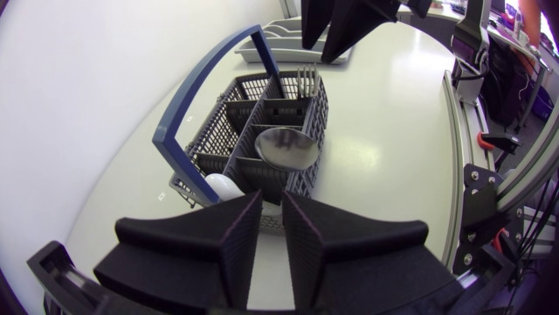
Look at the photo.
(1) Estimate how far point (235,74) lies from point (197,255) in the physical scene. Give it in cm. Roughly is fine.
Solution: 62 centimeters
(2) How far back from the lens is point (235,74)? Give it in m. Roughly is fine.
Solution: 0.60 meters
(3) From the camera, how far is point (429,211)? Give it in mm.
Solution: 206 millimeters
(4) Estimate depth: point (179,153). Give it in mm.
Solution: 137 millimeters
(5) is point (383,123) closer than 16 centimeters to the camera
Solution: no
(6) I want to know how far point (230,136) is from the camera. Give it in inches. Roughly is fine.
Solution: 12 inches
